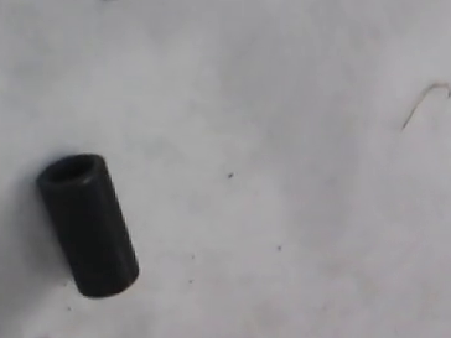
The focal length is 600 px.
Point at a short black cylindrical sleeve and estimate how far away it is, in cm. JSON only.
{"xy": [89, 224], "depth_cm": 14.6}
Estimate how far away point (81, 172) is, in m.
0.15
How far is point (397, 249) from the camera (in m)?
0.24
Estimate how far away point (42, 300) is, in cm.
17.1
